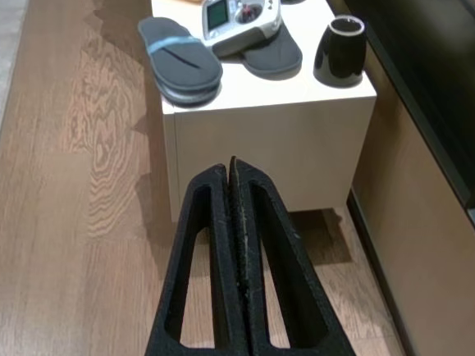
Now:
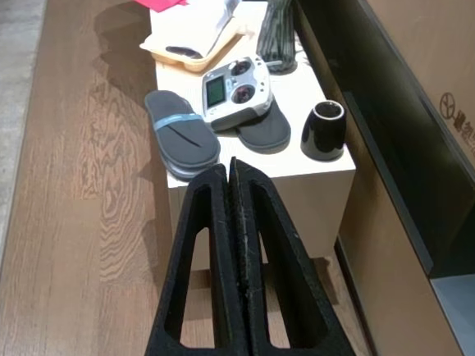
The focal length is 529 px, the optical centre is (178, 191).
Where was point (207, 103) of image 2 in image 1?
[208, 27]
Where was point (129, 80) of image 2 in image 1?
[124, 36]
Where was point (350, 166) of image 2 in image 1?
[370, 92]
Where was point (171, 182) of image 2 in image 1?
[166, 108]
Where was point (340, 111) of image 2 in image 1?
[360, 27]
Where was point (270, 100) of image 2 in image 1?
[279, 21]
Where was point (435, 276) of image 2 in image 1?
[473, 206]
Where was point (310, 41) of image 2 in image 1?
out of view
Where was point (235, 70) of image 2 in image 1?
out of view
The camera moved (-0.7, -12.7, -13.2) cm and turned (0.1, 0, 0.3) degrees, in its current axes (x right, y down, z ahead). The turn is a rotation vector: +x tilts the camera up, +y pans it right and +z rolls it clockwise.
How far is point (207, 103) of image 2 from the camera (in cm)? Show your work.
Same point in image 1: (208, 27)
Lens distortion: small
Without the rotation = (208, 27) rotated by (-0.1, 0, -0.3) degrees = (207, 28)
Disparity in y = 28 - 103 = -75 px
Pixels from centre = 28 - 191 = -163 px
Depth = (focal length * move down - pixels from centre * move ahead) / disparity = (529 * (-12.7) - (-163) * (-13.2)) / (-75) = (-6718.3 - 2151.6) / (-75) = -8869.9 / (-75) = 118.3 cm
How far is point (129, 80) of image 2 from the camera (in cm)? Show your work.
Same point in image 1: (124, 36)
Lens distortion: small
Without the rotation = (124, 36) rotated by (-0.1, 0, -0.3) degrees = (123, 37)
Disparity in y = 37 - 80 = -43 px
Pixels from centre = 37 - 191 = -154 px
Depth = (focal length * move down - pixels from centre * move ahead) / disparity = (529 * (-12.7) - (-154) * (-13.2)) / (-43) = (-6718.3 - 2032.8) / (-43) = -8751.1 / (-43) = 203.5 cm
